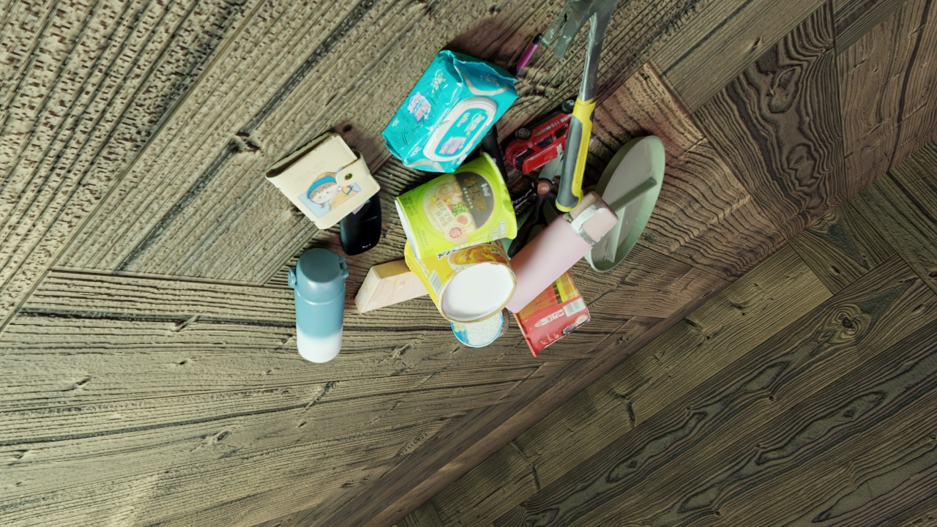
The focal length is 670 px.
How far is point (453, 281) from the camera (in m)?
0.842
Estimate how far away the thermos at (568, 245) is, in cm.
93.4
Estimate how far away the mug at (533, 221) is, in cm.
104.5
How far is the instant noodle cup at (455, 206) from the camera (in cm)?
80.9
